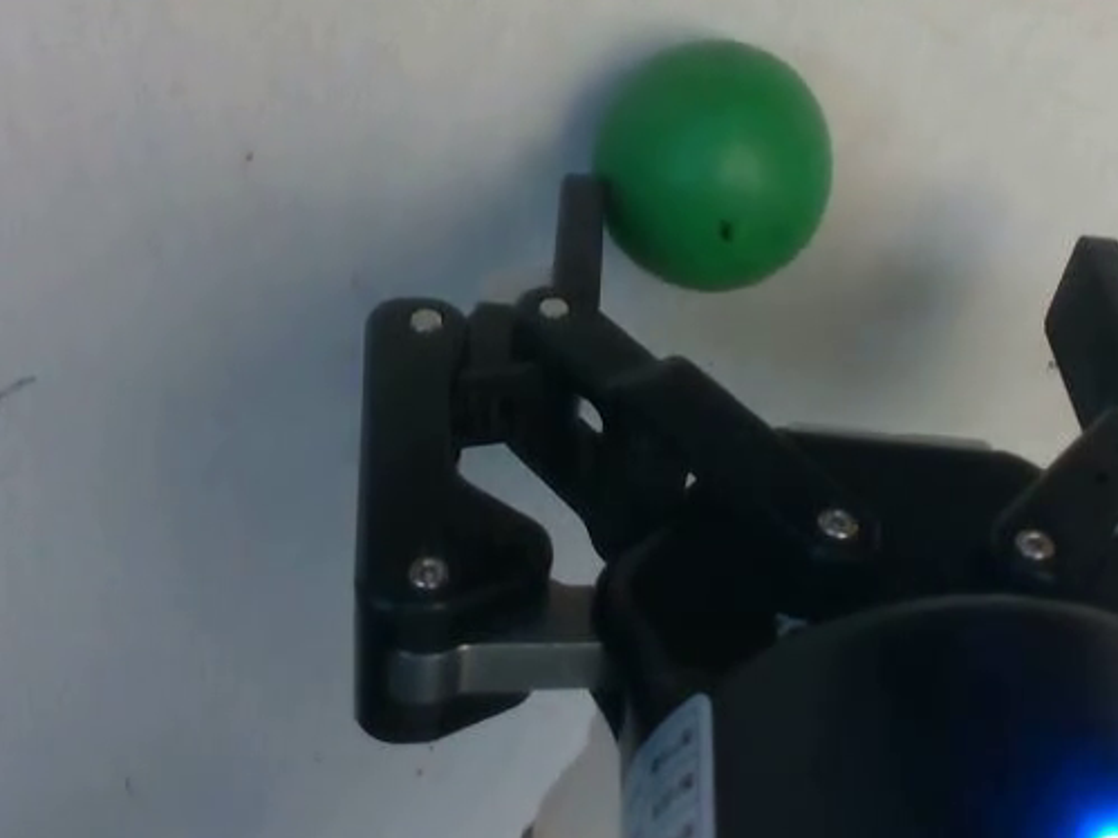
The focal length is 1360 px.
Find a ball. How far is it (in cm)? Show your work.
Pixel: (715, 162)
Edges: (683, 42), (744, 286)
Span in pixels = √((744 − 683)² + (286 − 42)²) = 252 px
Real span ≈ 4.3 cm
Depth = focal length × real span / span in pixels = 1360 × 4.3 / 252 = 23.2 cm
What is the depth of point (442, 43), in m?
0.25
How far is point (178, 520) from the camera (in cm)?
30.7
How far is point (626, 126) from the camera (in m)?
0.23
